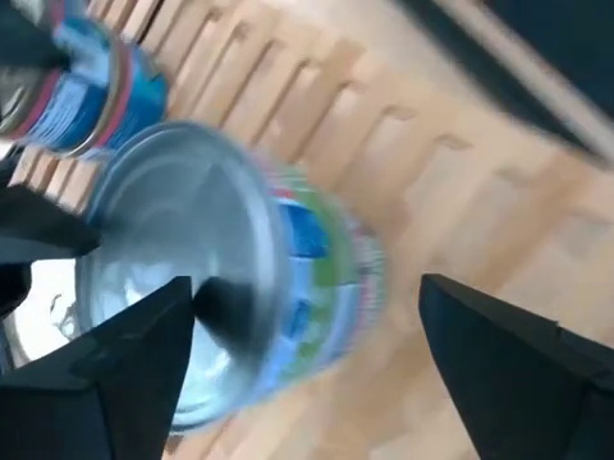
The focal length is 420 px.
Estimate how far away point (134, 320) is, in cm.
7.8
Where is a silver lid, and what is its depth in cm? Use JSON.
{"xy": [182, 211], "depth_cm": 12.0}
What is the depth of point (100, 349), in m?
0.07
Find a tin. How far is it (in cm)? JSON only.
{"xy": [212, 216], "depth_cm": 11.4}
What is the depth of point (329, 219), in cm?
13.2
